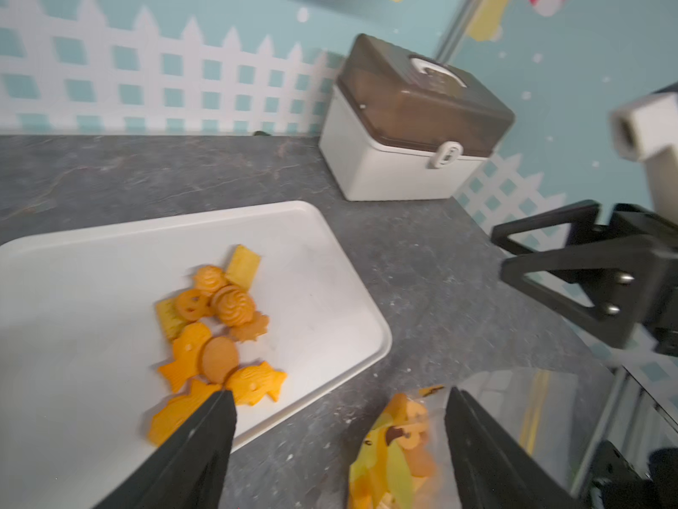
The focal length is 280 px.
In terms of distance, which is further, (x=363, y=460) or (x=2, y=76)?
(x=2, y=76)

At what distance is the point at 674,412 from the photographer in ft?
1.711

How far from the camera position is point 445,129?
480mm

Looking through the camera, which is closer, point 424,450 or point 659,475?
point 424,450

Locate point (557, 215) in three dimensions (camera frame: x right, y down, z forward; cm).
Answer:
(17.8, -3.0, 23.1)

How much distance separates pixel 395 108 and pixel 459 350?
0.357 m

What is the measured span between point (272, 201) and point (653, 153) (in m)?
0.431

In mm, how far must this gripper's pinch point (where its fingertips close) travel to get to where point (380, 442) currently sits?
225

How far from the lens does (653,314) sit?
169 millimetres

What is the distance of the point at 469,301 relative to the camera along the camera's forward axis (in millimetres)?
516

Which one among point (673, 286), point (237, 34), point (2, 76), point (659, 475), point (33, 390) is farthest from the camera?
point (237, 34)

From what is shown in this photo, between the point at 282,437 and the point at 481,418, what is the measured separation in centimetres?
26.3

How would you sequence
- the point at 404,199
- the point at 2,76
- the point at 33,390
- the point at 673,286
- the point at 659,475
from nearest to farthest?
the point at 673,286 < the point at 33,390 < the point at 659,475 < the point at 2,76 < the point at 404,199

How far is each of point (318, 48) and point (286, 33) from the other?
74mm

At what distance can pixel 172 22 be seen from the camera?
1.331 ft

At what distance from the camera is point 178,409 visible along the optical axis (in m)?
0.256

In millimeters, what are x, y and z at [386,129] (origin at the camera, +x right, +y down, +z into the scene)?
(74, -183, 441)

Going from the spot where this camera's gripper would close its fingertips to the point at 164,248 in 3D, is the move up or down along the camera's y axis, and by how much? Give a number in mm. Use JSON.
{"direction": "up", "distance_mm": 55}

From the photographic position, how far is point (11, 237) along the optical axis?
0.300 metres

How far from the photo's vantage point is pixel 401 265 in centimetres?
50.3

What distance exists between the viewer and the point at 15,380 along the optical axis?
0.781ft

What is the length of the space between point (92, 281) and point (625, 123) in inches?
18.65

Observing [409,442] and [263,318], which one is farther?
[263,318]

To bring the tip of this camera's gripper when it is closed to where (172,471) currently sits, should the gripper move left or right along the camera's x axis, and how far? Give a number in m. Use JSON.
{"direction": "left", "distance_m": 0.037}

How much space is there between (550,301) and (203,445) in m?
0.214

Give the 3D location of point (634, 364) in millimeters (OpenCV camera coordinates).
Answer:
(566, 198, 551)

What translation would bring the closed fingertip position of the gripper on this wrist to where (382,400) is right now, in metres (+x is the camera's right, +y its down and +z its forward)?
(0.054, 0.117, 0.254)
